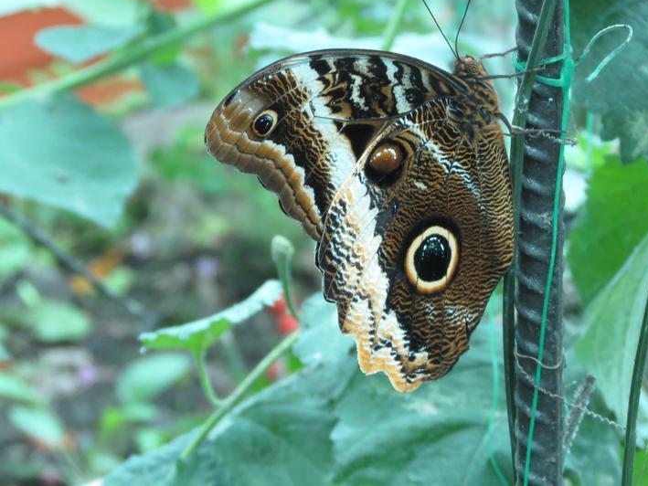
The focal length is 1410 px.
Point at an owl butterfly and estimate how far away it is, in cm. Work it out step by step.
Pixel: (385, 192)
Endpoints: (306, 55), (466, 346)
Size in pixels = sqrt((466 - 306)**2 + (346 - 55)**2) = 332 px
True size ~ 7.7 cm
Depth = focal length * true size / size in pixels = 1410 * 7.7 / 332 = 32.7 cm
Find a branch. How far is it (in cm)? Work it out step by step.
Pixel: (239, 394)
Endpoints: (179, 459), (297, 330)
Size in pixels = sqrt((297 - 179)**2 + (459 - 330)**2) = 175 px
True size ~ 4.9 cm
Depth = focal length * true size / size in pixels = 1410 * 4.9 / 175 = 39.5 cm
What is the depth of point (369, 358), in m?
0.32
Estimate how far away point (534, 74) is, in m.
0.28
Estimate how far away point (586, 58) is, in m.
0.35
